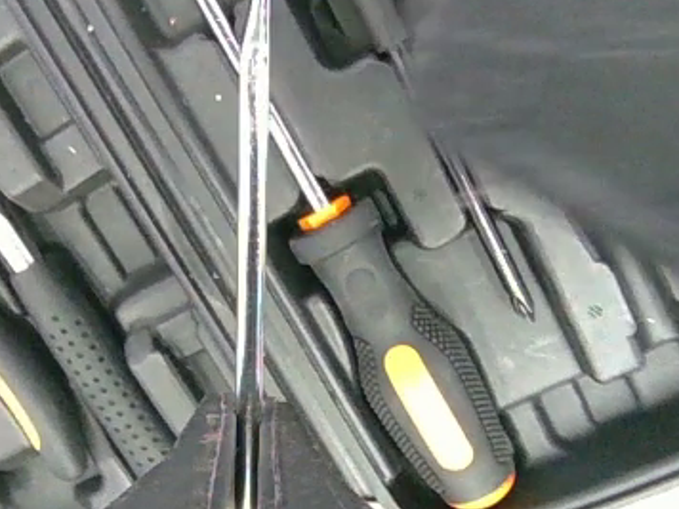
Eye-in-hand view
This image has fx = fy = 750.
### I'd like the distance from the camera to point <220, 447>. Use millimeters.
Point <220, 447> sits about 110 millimeters away.

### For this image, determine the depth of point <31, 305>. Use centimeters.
21.3 centimeters from the camera.

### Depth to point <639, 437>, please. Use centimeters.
Roughly 22.1 centimeters.

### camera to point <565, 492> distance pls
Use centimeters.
21.8 centimeters from the camera.

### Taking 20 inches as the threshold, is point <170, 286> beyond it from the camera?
no

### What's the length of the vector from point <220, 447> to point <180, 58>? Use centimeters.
Close to 11.7 centimeters.

